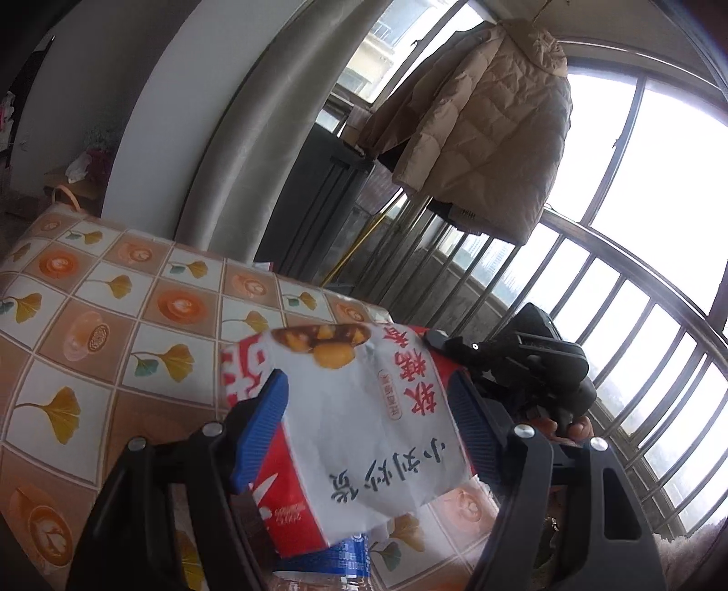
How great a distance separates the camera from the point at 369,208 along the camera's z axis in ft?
4.35

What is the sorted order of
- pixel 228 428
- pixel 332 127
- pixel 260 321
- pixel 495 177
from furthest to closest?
pixel 332 127, pixel 495 177, pixel 260 321, pixel 228 428

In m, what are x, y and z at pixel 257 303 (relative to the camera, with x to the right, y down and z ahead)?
(-0.159, -0.005, 0.393)

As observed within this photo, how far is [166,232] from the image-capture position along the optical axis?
2.136ft

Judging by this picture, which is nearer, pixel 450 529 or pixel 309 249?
pixel 450 529

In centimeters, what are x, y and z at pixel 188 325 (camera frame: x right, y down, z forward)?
(-20.4, 2.2, 27.7)

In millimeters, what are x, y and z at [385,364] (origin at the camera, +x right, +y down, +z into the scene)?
(13, 37, 174)

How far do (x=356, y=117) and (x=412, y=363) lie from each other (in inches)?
54.94

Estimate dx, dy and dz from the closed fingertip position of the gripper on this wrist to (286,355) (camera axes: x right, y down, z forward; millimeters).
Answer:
(-44, -6, 24)

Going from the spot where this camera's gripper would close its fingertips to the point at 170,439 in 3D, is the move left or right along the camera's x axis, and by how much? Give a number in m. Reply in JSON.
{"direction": "left", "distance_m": 0.153}

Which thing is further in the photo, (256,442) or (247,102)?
(247,102)

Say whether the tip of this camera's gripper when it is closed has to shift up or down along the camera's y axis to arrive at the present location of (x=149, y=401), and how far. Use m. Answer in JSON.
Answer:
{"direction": "down", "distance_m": 0.046}

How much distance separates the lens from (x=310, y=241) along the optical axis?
93.8cm

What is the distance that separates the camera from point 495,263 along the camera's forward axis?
1.09 meters

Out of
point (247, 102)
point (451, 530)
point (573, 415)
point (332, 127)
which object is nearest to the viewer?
point (573, 415)

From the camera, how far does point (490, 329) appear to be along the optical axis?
41.92 inches

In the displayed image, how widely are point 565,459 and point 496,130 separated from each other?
98.1 cm

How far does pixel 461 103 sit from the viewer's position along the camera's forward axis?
2.260 ft

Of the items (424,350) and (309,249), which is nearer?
(424,350)

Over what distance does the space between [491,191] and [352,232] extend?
985mm

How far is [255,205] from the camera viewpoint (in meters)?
0.73

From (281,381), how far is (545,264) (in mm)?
1054

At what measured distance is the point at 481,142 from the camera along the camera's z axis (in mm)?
741

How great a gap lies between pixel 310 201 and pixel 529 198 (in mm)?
695

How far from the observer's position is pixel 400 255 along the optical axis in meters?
1.63

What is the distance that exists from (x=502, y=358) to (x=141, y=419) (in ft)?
0.93

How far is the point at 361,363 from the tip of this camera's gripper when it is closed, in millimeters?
39
